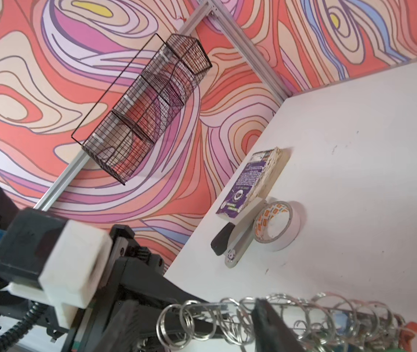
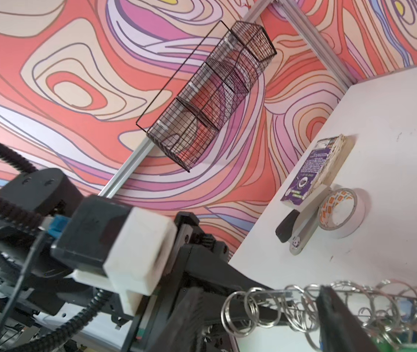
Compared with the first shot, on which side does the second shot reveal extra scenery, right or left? left
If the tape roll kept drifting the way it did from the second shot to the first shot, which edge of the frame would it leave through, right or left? left
